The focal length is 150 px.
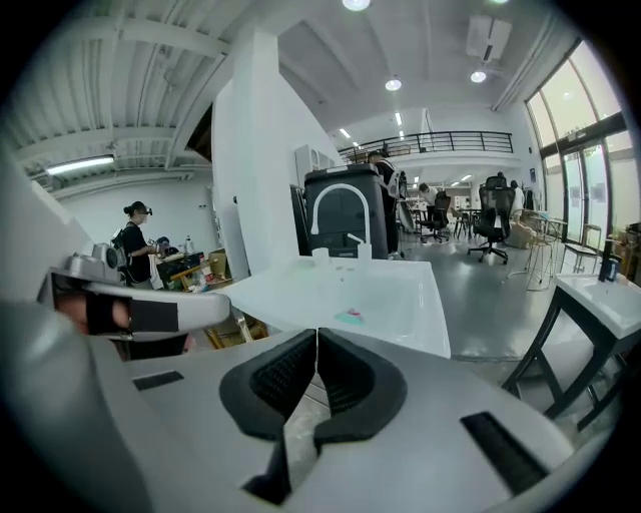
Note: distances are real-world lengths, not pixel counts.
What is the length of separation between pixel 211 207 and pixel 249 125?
381.7 centimetres

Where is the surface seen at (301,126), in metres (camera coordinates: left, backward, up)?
(0.296, -2.243, 2.301)

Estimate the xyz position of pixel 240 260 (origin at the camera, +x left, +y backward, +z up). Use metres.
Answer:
(0.835, -1.525, -0.062)

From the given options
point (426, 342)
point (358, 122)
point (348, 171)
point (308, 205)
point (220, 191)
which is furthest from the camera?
point (358, 122)

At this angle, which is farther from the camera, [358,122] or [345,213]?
[358,122]

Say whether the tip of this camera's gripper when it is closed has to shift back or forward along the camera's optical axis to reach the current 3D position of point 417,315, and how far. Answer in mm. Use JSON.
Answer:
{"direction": "forward", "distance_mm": 184}

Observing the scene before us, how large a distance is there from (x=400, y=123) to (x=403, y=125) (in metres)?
0.134

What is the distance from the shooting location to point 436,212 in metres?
2.737

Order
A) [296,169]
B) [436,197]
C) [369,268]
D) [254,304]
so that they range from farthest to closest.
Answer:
[436,197] → [296,169] → [369,268] → [254,304]

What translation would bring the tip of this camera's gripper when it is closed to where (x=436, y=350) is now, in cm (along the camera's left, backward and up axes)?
(-20.0, -8.0, -10.5)

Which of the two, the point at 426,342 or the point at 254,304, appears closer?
the point at 426,342

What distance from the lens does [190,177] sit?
286.4cm

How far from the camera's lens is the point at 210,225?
136.05 inches

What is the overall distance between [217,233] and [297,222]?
343.4 centimetres

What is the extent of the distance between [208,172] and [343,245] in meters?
4.238

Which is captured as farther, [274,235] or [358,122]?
[358,122]

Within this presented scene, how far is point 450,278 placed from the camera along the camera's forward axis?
4.485 feet

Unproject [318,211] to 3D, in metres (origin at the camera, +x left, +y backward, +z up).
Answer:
(-0.004, -1.015, 0.291)

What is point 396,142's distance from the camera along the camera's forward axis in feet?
14.424

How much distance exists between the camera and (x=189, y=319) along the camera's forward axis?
3.10 inches

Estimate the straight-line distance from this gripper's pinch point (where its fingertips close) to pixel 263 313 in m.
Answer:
0.332

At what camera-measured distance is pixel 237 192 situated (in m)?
0.752

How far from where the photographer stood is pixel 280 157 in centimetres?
75.8

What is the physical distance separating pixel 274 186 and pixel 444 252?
107.77 inches

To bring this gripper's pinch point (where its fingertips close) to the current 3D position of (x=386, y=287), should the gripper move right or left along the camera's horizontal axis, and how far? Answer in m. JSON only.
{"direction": "right", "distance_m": 0.266}

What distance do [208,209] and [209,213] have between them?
11.0 cm

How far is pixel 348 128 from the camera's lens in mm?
4641
